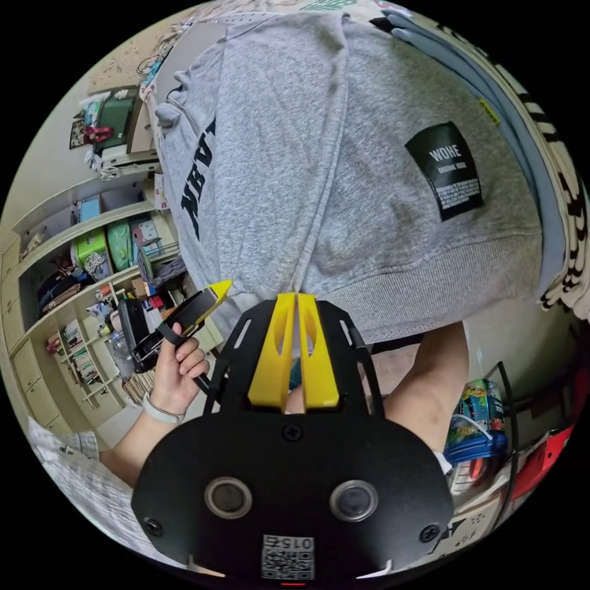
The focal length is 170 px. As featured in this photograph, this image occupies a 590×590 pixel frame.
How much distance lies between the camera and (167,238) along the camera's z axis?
1.604m

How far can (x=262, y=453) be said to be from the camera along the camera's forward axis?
38 mm

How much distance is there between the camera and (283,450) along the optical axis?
0.039 metres

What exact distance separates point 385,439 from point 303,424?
0.028 meters

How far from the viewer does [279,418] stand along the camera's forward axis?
0.048 m

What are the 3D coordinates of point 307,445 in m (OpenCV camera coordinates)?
(0.003, 0.044, 0.041)

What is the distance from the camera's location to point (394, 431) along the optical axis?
4.2cm

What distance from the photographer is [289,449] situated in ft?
0.130

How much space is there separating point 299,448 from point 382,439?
0.087 feet

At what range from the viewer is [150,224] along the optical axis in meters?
1.513

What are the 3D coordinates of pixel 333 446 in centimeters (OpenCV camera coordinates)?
(1.1, 4.4, 4.0)

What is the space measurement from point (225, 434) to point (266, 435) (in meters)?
0.013

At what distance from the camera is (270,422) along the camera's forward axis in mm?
47

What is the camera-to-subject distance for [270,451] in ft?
0.128

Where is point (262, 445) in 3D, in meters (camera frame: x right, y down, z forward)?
(-0.010, 0.044, 0.040)
